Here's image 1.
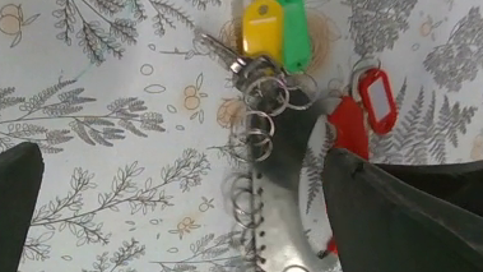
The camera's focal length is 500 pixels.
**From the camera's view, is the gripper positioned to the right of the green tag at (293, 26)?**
No

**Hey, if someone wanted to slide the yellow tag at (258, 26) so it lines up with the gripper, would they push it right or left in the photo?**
left

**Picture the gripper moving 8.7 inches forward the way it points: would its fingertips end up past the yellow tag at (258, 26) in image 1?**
Yes

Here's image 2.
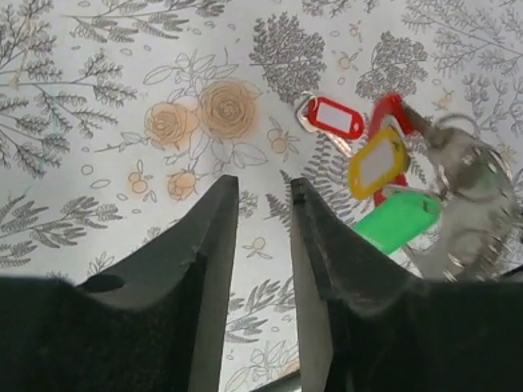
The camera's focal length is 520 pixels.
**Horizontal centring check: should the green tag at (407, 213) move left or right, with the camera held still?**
left

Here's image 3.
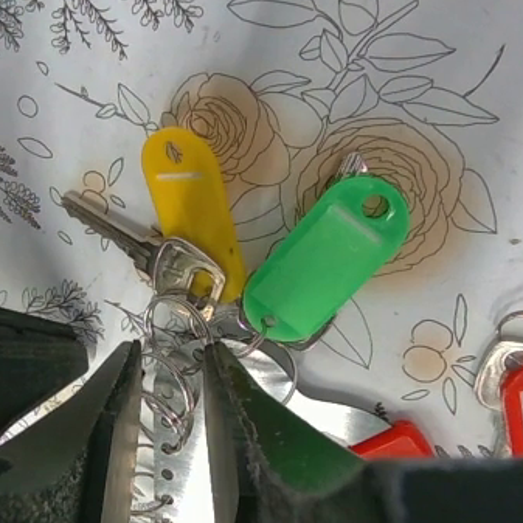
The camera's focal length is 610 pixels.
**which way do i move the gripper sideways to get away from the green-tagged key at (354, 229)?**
left

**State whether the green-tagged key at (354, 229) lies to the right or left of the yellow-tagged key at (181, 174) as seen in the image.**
right

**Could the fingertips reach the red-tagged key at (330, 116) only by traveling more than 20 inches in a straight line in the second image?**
No

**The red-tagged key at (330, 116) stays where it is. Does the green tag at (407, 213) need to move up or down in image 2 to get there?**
up

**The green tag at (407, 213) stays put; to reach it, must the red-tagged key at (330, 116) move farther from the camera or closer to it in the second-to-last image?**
closer

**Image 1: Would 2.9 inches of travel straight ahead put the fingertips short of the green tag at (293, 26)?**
Yes

